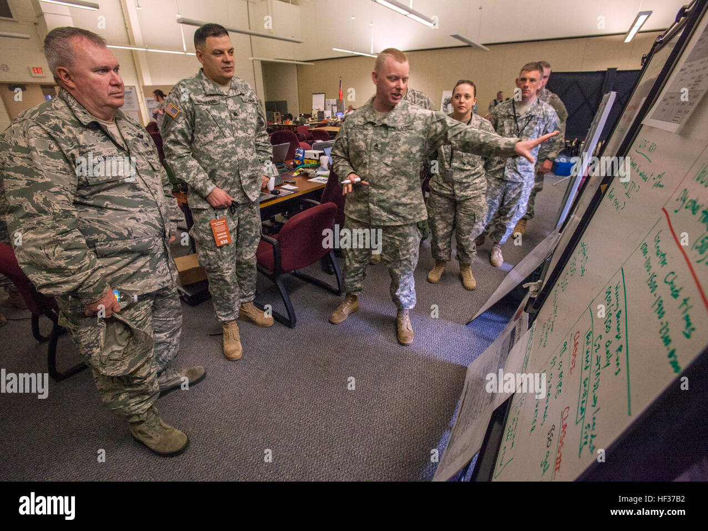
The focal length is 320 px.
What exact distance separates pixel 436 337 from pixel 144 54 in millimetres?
10523

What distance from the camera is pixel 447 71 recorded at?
9369 millimetres

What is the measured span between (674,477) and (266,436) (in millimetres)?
1561

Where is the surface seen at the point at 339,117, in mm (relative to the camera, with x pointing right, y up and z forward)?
(-427, 4417, 9507)

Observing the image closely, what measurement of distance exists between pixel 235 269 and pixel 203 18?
1028 cm

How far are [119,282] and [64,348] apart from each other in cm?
140

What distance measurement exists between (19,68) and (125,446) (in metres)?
9.48

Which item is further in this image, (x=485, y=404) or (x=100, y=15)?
(x=100, y=15)

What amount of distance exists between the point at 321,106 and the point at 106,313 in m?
10.1

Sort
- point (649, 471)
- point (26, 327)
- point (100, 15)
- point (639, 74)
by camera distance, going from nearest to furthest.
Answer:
1. point (649, 471)
2. point (639, 74)
3. point (26, 327)
4. point (100, 15)

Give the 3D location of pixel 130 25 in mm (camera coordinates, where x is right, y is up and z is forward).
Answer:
(-5549, 5958, 7888)

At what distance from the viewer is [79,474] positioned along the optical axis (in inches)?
54.8

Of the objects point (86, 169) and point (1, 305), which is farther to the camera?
point (1, 305)

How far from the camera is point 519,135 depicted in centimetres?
279

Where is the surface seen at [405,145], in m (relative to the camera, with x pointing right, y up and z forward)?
(0.28, 0.66, 1.77)

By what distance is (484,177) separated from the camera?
2.56m

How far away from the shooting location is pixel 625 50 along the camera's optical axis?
23.1ft

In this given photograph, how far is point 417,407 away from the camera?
67.4 inches

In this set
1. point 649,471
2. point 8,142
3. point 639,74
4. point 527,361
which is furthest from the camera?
point 639,74

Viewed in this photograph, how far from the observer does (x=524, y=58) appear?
8.08 meters

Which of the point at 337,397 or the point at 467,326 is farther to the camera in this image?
the point at 467,326

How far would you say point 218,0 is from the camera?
9066 mm

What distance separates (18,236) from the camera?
101 cm
